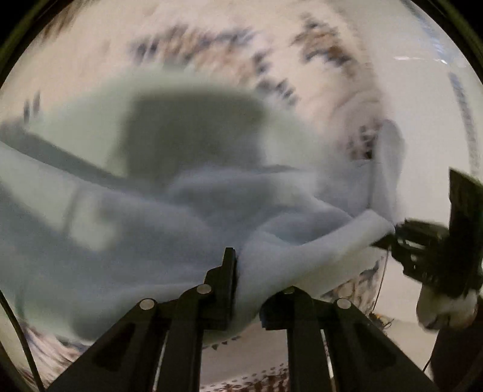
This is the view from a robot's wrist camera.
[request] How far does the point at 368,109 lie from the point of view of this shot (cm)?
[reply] I'd say 30.1 cm.
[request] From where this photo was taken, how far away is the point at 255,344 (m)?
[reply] 0.233 m, roughly.
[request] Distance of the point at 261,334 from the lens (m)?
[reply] Approximately 0.234 m.
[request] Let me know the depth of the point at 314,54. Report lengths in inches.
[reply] 9.3 in.
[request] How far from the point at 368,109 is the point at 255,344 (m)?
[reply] That's roughly 0.518 m.
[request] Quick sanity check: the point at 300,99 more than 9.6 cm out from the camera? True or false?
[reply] True
